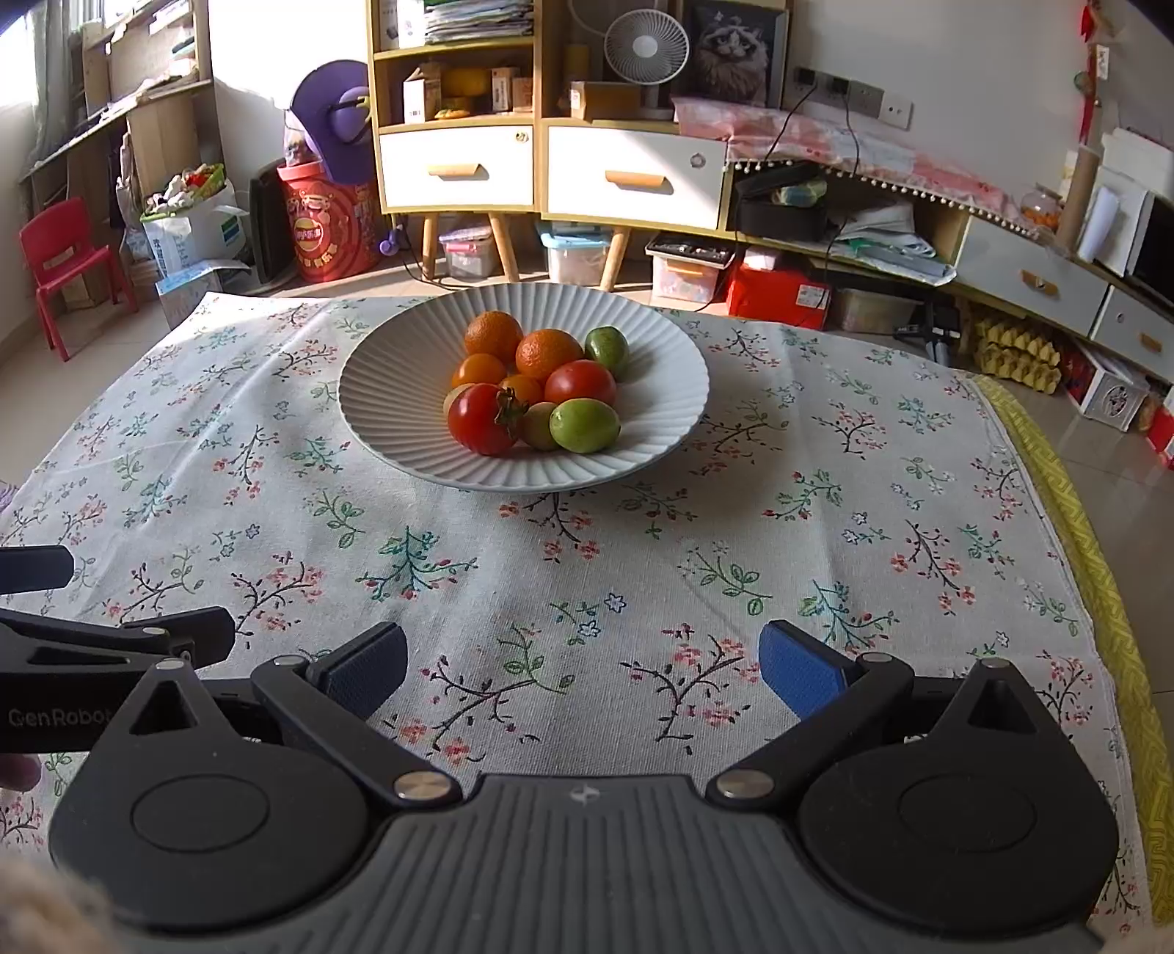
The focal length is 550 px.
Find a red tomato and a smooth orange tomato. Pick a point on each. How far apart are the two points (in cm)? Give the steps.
Red tomato: pixel (580, 379), depth ≈ 27.4 cm
Smooth orange tomato: pixel (478, 369), depth ≈ 29.6 cm
Offset across the image ≈ 5.8 cm
Depth offset = 29.6 − 27.4 = 2.2 cm
Straight-line distance = √(offset across the image² + depth offset²) = √(5.8² + 2.2²) = 6.2 cm
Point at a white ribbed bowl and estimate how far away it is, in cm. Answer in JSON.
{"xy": [393, 385], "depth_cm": 29.2}
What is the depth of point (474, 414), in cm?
24.7
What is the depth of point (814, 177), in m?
0.84
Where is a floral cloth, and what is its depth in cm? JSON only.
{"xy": [850, 492], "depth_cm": 27.0}
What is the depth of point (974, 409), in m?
0.34
